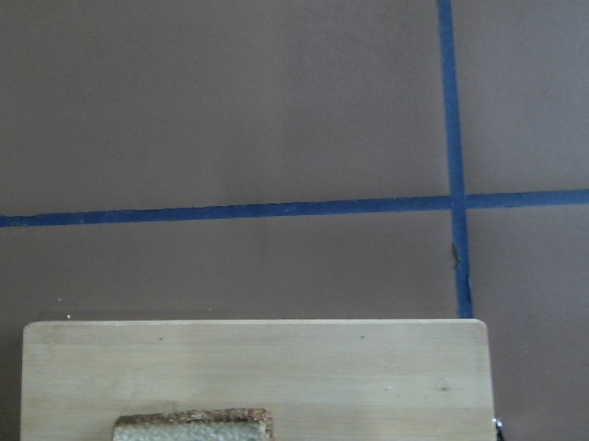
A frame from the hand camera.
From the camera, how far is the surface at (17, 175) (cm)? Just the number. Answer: 33.4
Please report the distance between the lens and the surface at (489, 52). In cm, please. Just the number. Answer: 28.6
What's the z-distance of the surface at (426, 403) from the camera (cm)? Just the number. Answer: 25.4
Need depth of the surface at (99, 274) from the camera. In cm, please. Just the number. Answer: 31.4
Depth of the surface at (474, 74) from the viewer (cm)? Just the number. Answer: 28.6
